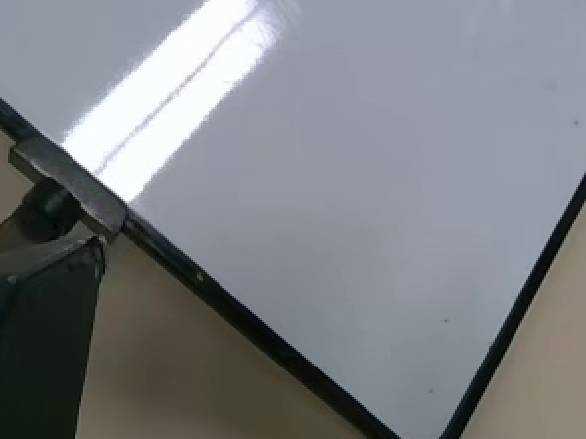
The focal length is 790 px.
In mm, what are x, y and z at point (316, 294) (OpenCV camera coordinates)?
(7, 21, 217)

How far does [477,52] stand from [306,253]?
9.6cm

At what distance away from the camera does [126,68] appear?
212mm

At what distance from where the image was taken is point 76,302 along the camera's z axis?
9.3 centimetres

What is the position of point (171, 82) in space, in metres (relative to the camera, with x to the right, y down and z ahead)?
(-0.034, -0.038, 0.216)

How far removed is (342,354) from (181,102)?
0.271ft

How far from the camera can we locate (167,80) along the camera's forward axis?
216mm

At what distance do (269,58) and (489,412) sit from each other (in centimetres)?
11.9

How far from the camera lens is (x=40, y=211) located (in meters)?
0.195

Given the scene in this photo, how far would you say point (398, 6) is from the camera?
252mm

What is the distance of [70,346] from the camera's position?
90 mm

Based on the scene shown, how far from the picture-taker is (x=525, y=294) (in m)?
0.234

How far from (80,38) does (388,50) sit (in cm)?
9.5

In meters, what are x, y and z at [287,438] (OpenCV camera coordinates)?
(-0.002, 0.062, 0.222)

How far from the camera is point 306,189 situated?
224mm

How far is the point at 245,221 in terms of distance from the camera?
21.5cm

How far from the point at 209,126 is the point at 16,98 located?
0.051 metres

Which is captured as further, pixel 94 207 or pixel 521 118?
pixel 521 118

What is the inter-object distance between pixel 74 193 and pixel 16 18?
0.050 meters
